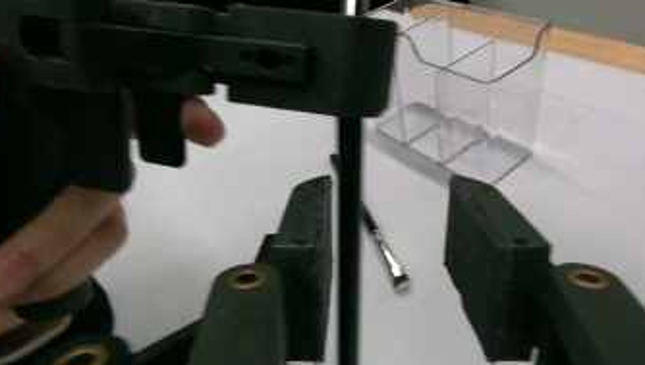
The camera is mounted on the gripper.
The spot at (x=609, y=122) and the spot at (x=510, y=306) differ in depth, and the closer of them is the spot at (x=510, y=306).
The spot at (x=489, y=329) and the spot at (x=304, y=24) differ in depth, and the closer of them is the spot at (x=489, y=329).
The spot at (x=481, y=267) and the spot at (x=510, y=95) differ in depth, and the closer of them is the spot at (x=481, y=267).
A straight line from the spot at (x=481, y=267) to the spot at (x=609, y=122) would be 315 mm long.
The segment joining the spot at (x=489, y=329) and the spot at (x=304, y=24) has a length of 77 mm.
Along the camera's viewing axis, the spot at (x=477, y=122) is 260 mm out.
